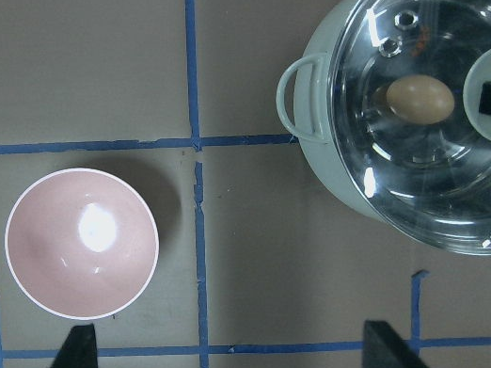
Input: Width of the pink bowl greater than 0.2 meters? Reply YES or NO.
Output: NO
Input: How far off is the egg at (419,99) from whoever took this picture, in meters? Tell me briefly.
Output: About 0.381 meters.
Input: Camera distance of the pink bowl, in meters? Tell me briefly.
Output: Around 0.479 meters.
